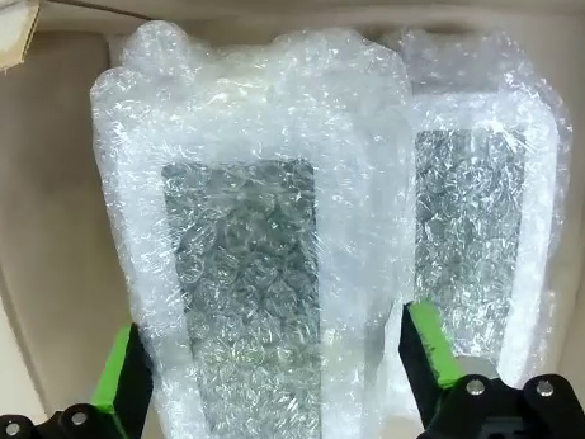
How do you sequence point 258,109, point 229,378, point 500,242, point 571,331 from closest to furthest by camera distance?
point 258,109
point 229,378
point 500,242
point 571,331

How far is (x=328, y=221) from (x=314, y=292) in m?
0.020

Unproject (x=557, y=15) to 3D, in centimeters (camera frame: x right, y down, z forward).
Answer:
(12.9, -9.4, 17.9)

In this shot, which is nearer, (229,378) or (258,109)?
(258,109)

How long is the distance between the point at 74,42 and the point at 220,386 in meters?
0.148

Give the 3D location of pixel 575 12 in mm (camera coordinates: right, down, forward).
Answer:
(134, -92, 170)

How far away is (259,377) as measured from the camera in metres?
0.128

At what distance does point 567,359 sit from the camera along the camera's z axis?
0.237m

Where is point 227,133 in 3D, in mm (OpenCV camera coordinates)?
(-15, -20, 106)

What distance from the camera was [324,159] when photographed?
10.8 cm

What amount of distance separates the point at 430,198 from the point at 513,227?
0.035 meters

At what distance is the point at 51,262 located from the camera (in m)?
0.160

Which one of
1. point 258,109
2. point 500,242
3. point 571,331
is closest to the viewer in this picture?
point 258,109

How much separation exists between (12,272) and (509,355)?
0.644 ft

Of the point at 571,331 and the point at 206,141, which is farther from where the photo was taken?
the point at 571,331

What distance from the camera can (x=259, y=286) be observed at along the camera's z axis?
0.119 m

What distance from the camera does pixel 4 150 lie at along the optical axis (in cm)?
13.2

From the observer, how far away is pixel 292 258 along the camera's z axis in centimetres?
11.7

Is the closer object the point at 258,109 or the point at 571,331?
the point at 258,109

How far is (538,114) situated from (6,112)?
0.184 metres

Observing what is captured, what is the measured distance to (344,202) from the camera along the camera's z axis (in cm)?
11.2

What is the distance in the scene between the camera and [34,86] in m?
0.144

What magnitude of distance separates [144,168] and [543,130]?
0.437 ft
